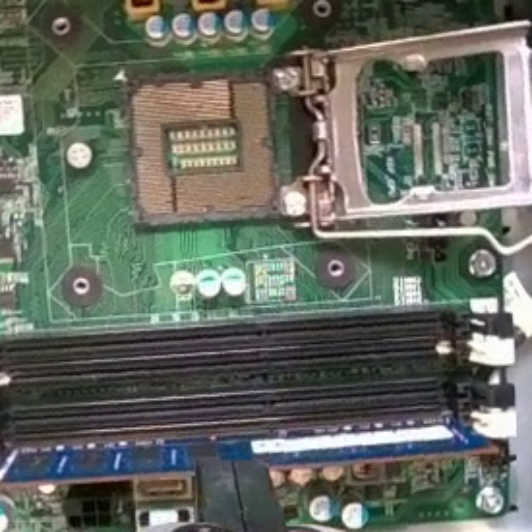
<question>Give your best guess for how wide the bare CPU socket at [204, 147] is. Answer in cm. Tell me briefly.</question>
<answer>3.9 centimeters</answer>
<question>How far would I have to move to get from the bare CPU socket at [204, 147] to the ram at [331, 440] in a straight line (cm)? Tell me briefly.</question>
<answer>Around 8.9 centimeters.</answer>
